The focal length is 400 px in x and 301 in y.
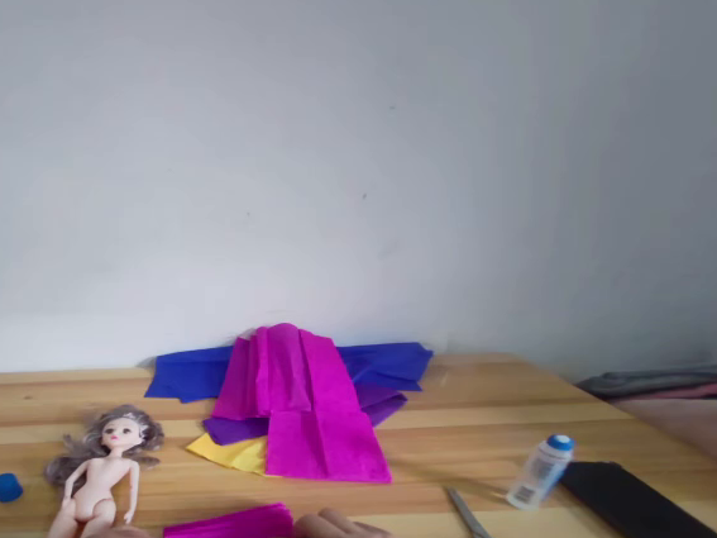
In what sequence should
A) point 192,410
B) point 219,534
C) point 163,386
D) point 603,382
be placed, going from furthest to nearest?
point 603,382 > point 163,386 > point 192,410 > point 219,534

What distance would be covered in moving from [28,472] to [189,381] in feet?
0.979

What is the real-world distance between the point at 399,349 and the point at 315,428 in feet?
0.952

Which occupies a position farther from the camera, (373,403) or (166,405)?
(373,403)

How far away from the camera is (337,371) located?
0.638 meters

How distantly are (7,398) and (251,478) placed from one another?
0.446 m

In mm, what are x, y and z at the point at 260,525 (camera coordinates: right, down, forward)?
(-76, 316, 316)

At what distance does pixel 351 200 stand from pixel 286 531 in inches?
23.92

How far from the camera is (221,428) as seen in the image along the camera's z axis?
0.479 meters

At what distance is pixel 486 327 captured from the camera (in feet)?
2.905

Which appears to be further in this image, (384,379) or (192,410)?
(384,379)

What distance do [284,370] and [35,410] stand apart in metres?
0.408

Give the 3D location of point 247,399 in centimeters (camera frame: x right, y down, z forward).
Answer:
(-14.6, 24.9, 54.0)

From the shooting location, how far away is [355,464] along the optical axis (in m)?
0.446

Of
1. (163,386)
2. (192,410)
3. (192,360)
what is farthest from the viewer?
(192,360)

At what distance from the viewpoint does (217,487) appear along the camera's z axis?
37.1 centimetres

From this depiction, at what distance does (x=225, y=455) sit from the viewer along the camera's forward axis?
0.425 meters

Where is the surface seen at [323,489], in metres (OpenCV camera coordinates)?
(-0.025, 0.318, 0.402)

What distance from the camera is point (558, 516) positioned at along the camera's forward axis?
44.3cm

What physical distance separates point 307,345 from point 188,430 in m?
0.280

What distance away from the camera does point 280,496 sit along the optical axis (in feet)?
1.246

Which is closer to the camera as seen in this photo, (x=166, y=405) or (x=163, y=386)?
(x=166, y=405)

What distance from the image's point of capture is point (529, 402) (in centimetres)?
72.0
